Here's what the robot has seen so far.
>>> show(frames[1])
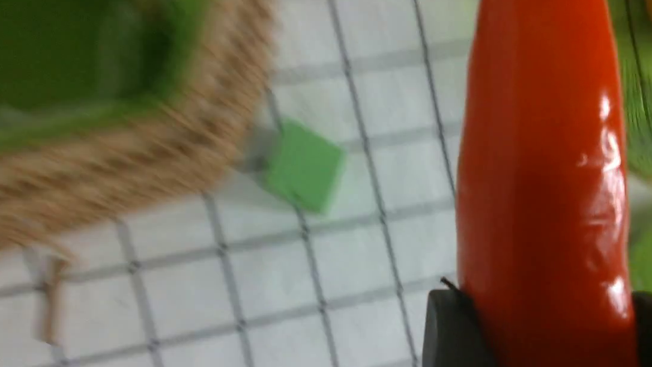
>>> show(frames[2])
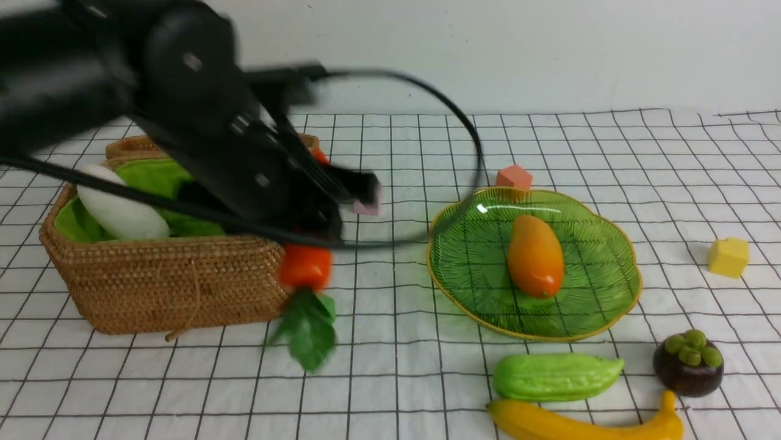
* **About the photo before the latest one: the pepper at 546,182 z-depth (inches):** 3
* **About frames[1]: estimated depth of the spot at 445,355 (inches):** 3
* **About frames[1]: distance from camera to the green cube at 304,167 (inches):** 11
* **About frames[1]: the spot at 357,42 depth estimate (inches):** 12
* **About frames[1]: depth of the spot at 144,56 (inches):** 11
